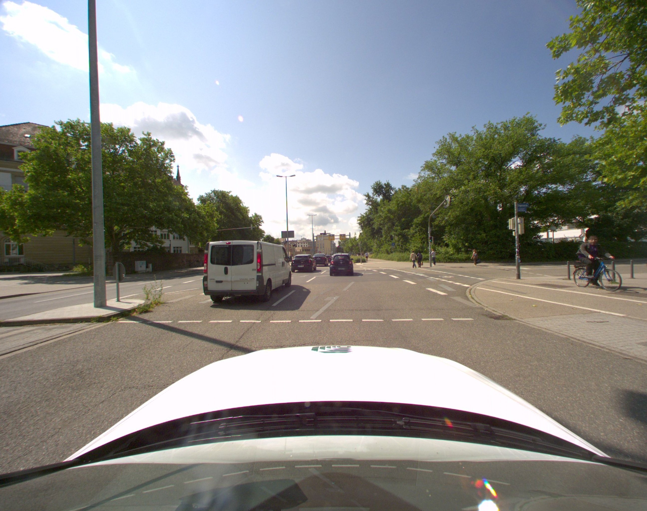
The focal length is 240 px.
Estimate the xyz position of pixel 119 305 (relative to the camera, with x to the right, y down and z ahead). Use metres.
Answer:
(-5.91, 1.43, 6.85)

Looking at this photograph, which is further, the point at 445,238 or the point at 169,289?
the point at 445,238

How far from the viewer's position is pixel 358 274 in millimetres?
16915

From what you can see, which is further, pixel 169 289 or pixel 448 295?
pixel 169 289

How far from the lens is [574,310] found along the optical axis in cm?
591

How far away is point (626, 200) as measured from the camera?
320 inches

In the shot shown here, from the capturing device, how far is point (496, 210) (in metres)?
29.9

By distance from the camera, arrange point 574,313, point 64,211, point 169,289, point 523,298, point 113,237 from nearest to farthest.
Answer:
point 574,313
point 523,298
point 169,289
point 64,211
point 113,237

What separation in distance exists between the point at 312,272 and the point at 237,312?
13262 millimetres

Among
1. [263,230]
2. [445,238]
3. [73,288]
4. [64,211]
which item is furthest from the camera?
[263,230]

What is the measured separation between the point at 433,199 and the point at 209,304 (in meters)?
32.3

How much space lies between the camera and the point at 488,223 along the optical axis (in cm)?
2839

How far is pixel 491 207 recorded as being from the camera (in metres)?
25.9

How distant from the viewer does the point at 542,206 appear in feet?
92.4

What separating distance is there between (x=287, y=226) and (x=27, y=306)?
1013 inches

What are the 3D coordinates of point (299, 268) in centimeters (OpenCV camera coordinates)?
(-233, 115, 1985)

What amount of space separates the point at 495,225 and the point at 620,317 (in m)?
27.2

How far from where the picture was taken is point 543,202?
26.2 m

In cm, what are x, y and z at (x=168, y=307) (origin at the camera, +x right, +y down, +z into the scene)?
(-472, 155, 717)

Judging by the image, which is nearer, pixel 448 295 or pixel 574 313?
pixel 574 313

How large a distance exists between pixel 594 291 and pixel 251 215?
2555 inches

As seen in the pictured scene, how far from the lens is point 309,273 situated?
18772mm

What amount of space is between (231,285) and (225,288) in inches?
7.7
